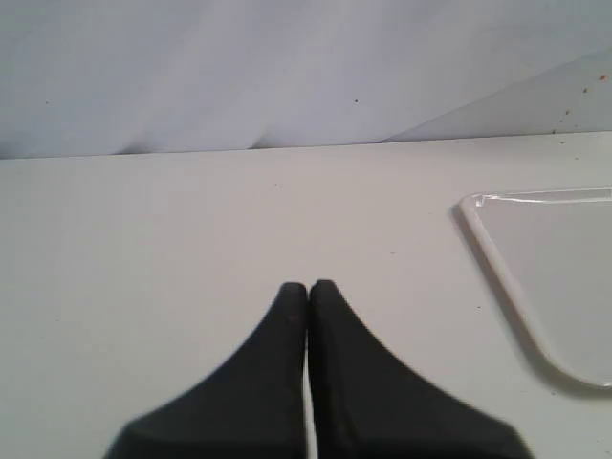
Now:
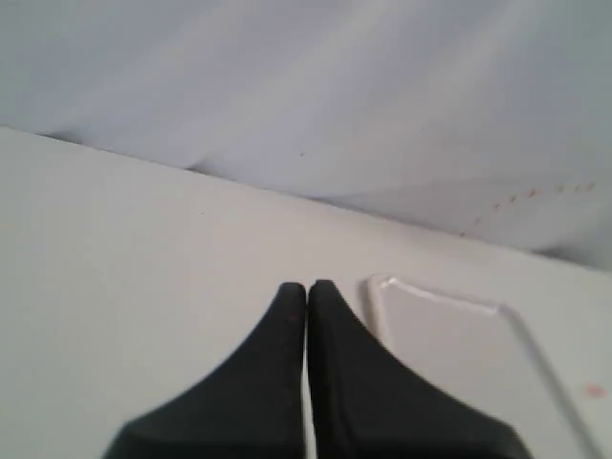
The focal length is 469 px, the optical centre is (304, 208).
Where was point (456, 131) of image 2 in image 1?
[517, 20]
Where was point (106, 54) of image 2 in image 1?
[144, 60]
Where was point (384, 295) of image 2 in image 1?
[481, 212]
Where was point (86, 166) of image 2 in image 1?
[160, 172]
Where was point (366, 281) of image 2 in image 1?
[459, 204]
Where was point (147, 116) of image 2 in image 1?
[199, 107]
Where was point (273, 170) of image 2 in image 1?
[332, 124]
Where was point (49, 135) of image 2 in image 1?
[121, 153]
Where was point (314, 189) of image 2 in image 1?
[379, 131]
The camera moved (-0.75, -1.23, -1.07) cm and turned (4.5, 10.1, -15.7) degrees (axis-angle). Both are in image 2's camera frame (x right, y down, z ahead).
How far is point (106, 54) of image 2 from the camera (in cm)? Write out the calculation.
In image 1: (144, 60)
Lens distortion: small
With the camera's turn undone = (144, 60) rotated by (-4.5, -10.1, 15.7) degrees = (96, 40)
Disparity in y = 40 - 54 = -14 px
Pixels from centre = 40 - 208 = -168 px
Depth = (focal length * move down - pixels from centre * move ahead) / disparity = (469 * (-1.23) - (-168) * (-1.07)) / (-14) = (-576.87 - 179.76) / (-14) = -756.63 / (-14) = 54.0 cm
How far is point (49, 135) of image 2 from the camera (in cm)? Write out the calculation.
In image 1: (121, 153)
Lens distortion: small
With the camera's turn undone = (121, 153) rotated by (-4.5, -10.1, 15.7) degrees = (40, 124)
Disparity in y = 124 - 135 = -11 px
Pixels from centre = 124 - 208 = -84 px
Depth = (focal length * move down - pixels from centre * move ahead) / disparity = (469 * (-1.23) - (-84) * (-1.07)) / (-11) = (-576.87 - 89.88) / (-11) = -666.75 / (-11) = 60.6 cm
